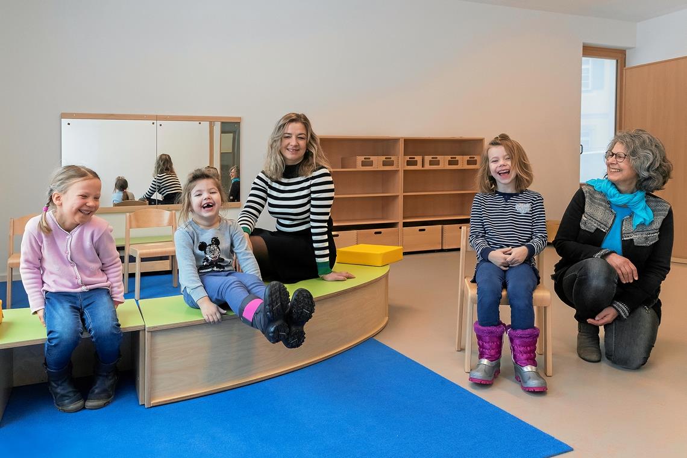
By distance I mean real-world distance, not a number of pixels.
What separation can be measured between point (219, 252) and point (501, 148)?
52.7 inches

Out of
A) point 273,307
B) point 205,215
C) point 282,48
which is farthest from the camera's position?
point 282,48

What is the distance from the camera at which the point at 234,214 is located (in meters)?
5.88

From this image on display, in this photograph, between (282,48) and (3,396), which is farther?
(282,48)

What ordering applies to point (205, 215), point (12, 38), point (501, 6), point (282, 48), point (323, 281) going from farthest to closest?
point (501, 6)
point (282, 48)
point (12, 38)
point (323, 281)
point (205, 215)

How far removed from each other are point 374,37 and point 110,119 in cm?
277

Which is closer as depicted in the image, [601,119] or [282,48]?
[282,48]

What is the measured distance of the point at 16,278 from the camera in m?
5.10

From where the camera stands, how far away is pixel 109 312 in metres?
2.31

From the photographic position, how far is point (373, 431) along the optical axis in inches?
84.0

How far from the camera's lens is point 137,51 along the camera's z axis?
17.5 ft

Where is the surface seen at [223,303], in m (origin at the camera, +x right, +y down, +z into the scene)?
(-0.50, 0.31, 2.58)

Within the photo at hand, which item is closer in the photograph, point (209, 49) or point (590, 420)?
point (590, 420)

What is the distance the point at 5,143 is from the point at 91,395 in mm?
3489

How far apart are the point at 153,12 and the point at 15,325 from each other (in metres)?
3.79

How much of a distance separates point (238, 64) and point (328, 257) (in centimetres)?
316

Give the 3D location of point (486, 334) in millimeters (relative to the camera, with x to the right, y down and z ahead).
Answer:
(599, 442, 2566)

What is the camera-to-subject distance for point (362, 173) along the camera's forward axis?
656 cm

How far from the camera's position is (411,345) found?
3.17 meters

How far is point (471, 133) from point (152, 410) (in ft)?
17.9

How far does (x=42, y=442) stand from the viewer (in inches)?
79.9

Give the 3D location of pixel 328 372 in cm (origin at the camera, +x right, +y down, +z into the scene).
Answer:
(-7, 64, 273)

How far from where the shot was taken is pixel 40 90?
506cm
